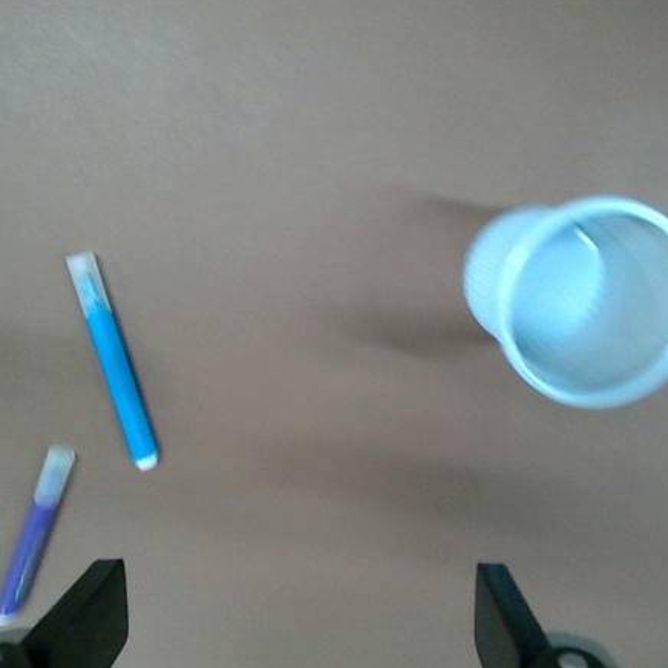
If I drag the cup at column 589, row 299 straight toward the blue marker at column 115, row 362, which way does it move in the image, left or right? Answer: left
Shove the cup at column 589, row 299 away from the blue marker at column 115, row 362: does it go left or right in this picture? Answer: right
